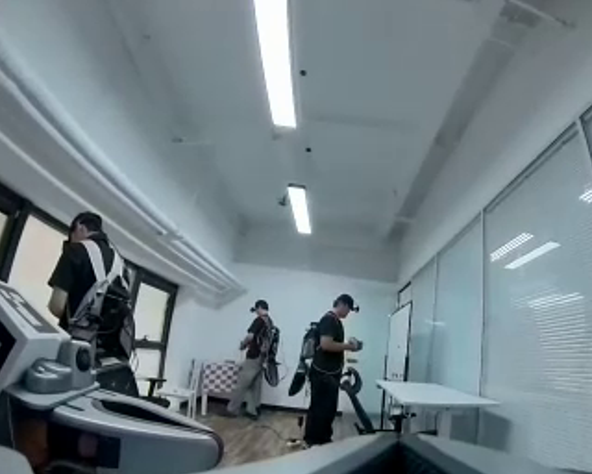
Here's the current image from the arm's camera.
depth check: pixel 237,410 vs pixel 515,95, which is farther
Pixel 237,410.
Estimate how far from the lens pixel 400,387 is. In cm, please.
180 centimeters.
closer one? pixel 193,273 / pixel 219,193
Pixel 193,273.
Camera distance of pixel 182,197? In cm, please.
372 centimeters.
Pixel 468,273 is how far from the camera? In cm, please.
202 centimeters.
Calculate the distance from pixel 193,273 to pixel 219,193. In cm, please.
134 centimeters.
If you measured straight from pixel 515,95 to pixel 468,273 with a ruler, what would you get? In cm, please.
152 centimeters.
